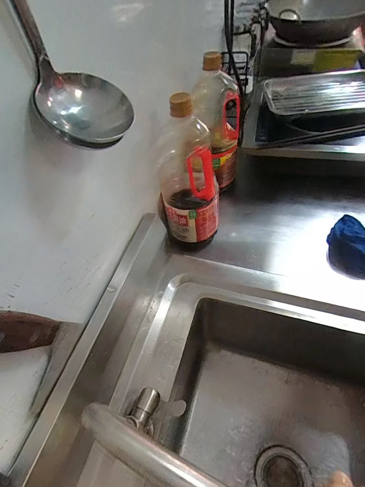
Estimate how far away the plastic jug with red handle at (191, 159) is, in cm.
49.1
